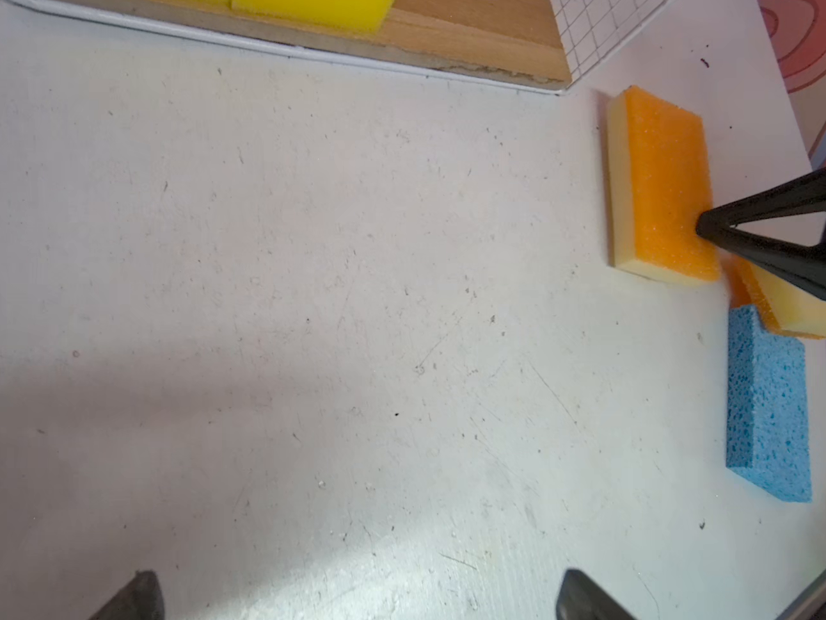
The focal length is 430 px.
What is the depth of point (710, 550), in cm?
27.5
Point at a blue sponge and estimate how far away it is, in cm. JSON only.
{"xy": [766, 375], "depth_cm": 31.5}
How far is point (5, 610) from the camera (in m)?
0.127
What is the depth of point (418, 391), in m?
0.202
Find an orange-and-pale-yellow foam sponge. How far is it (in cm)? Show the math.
Position in the image: (656, 134)
Opposite edges: (658, 97), (667, 281)
Apparent span = √((667 - 658)² + (281 - 97)²) = 184 px
Physical span ≈ 12.4 cm
Distance from the camera = focal length × physical span / apparent span = 430 × 12.4 / 184 = 29.0 cm
